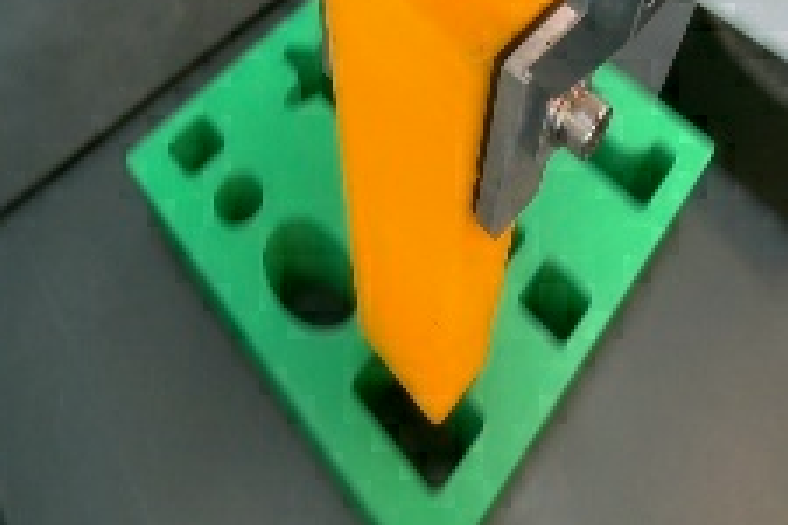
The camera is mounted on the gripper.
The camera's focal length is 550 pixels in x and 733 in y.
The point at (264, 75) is 49 millimeters above the table.
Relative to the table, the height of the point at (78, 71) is 29 millimeters.
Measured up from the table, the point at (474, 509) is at 49 millimeters.
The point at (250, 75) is 49 millimeters above the table.
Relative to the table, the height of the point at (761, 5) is 239 millimeters.
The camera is 281 millimeters above the table.
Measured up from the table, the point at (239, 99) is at 49 millimeters.
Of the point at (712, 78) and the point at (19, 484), the point at (712, 78) is higher.
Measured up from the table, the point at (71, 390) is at 0 millimeters.
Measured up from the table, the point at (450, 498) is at 50 millimeters.
